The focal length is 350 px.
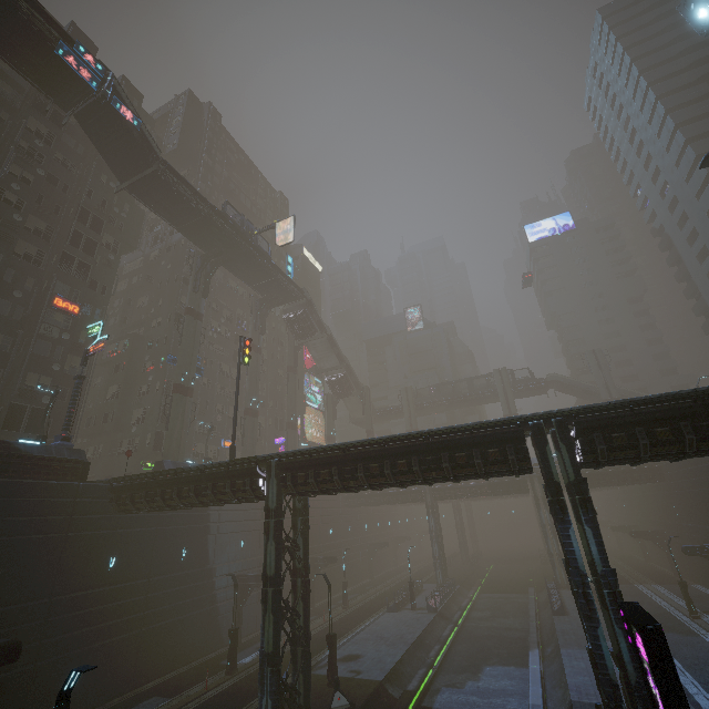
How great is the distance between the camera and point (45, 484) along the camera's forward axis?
20297 millimetres

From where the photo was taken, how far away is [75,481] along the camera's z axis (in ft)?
72.4

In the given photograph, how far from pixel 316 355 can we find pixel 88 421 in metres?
31.7

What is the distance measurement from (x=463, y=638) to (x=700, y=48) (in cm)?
7998

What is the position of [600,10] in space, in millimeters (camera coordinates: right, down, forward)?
(40328, -56278, 58000)

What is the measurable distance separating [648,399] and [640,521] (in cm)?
5456

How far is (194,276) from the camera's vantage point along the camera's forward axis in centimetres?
4084

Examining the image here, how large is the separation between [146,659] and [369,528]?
40447mm

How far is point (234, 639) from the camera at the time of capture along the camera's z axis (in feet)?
78.4

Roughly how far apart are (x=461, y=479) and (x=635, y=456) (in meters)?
6.56

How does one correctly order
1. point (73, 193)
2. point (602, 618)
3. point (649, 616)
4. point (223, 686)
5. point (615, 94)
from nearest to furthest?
point (649, 616) < point (223, 686) < point (602, 618) < point (73, 193) < point (615, 94)

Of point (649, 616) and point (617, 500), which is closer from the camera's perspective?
point (649, 616)

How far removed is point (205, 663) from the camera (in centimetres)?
2562

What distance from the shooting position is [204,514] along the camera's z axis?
29.7m

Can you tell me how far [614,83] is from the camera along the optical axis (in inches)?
2319

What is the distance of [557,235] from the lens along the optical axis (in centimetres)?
7962

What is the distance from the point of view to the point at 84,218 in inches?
1436

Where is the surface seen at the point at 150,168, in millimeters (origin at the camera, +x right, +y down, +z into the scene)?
(-18261, -16578, 31672)

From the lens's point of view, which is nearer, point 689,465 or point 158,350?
point 689,465

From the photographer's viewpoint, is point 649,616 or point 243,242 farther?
point 243,242

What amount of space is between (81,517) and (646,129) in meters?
80.5

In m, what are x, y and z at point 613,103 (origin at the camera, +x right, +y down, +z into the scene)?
(44.49, -43.15, 60.97)

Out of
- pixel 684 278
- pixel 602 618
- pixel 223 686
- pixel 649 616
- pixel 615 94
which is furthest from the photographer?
pixel 615 94
